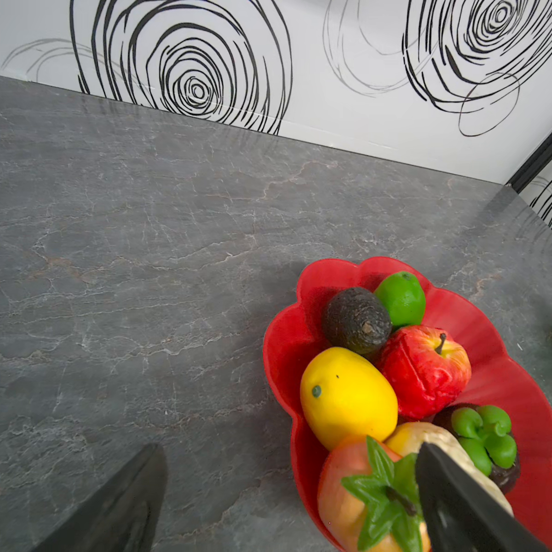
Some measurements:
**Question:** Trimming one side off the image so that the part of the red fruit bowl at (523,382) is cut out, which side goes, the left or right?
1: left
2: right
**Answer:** 2

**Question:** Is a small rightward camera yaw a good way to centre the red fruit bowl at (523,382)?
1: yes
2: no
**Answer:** 1

